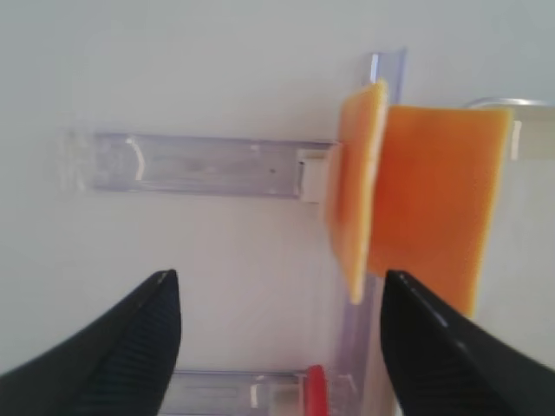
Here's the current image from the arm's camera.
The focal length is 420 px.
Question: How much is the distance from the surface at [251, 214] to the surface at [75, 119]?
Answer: I'd say 11.5 cm.

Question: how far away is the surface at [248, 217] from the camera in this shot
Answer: It's 25.8 cm away.

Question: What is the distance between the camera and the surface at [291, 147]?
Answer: The camera is 24.9 cm from the surface at [291, 147].

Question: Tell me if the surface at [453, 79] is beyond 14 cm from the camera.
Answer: yep

